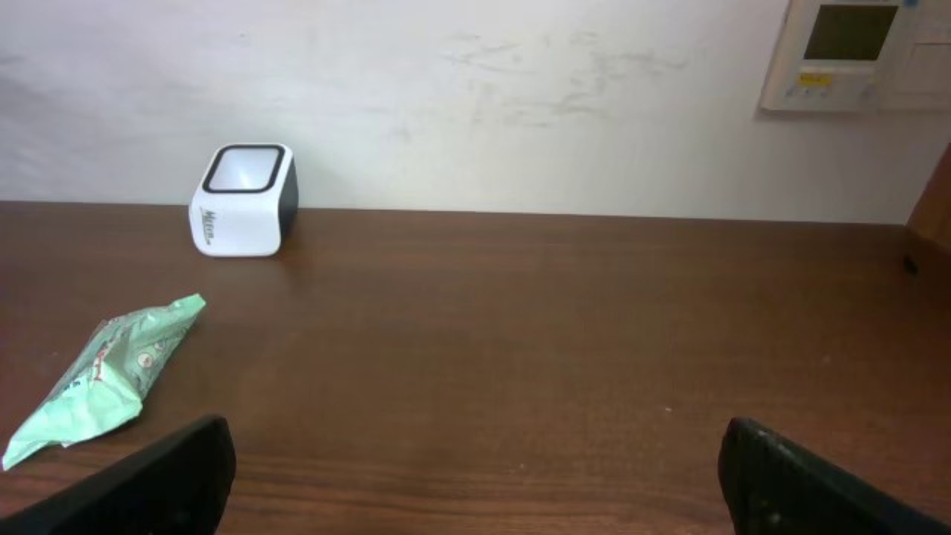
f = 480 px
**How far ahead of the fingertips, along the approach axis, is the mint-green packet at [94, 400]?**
~15.7cm.

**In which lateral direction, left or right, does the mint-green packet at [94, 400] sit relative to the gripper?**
Left.

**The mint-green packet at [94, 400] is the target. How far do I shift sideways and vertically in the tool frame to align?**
Left: 23.1cm and down: 12.4cm.

